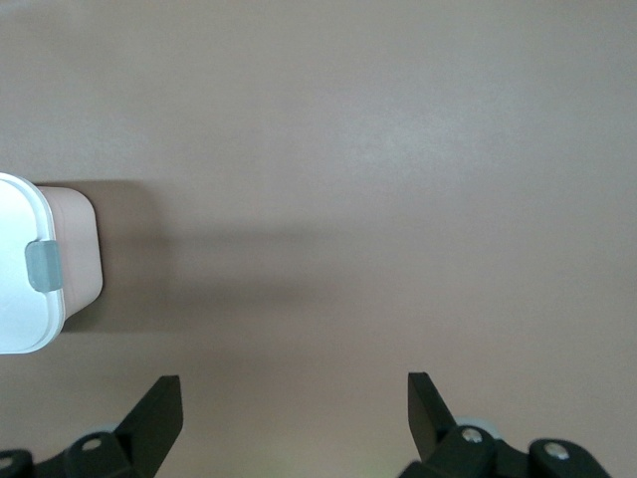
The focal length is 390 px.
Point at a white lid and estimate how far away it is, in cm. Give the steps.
Position in the image: (32, 303)
Endpoints: (32, 184), (32, 351)
Apparent size = 351 - 184 = 167 px
Real size ~ 22.2 cm
Distance from the camera = focal length * real size / apparent size = 390 * 22.2 / 167 = 51.8 cm
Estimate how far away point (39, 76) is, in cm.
60.0
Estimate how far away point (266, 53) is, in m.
0.573
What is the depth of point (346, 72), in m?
0.569
